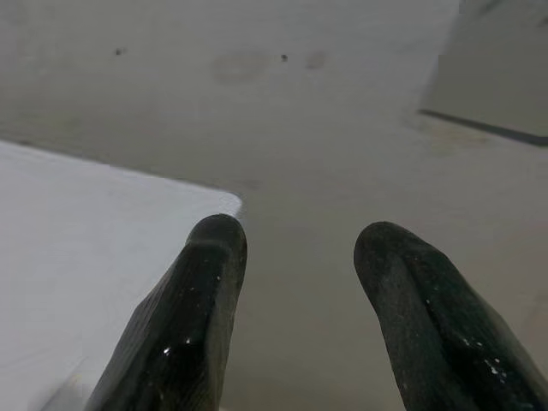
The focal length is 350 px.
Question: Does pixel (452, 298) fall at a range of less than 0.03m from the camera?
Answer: no

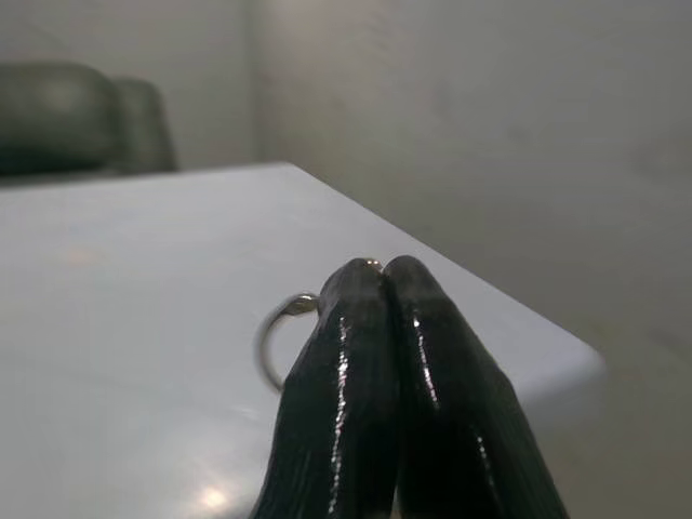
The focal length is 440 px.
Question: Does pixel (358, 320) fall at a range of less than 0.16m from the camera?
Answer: yes

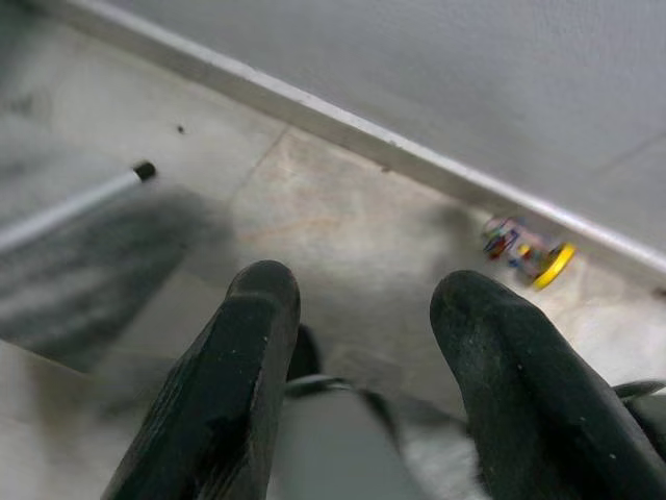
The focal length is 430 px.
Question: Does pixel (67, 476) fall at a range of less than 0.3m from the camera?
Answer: no

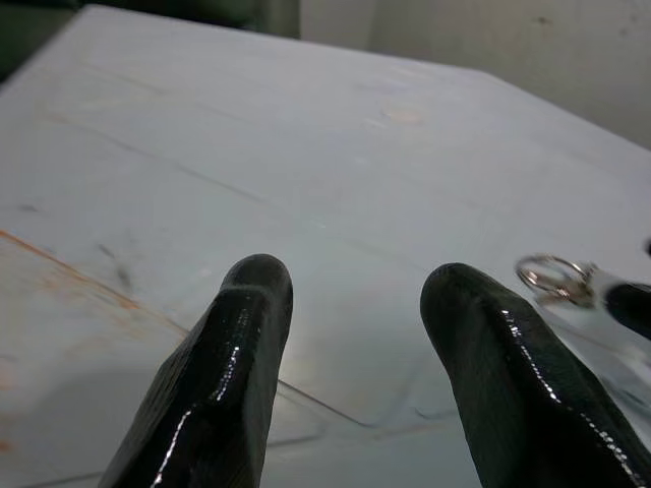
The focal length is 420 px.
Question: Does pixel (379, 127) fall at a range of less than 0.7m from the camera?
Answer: yes

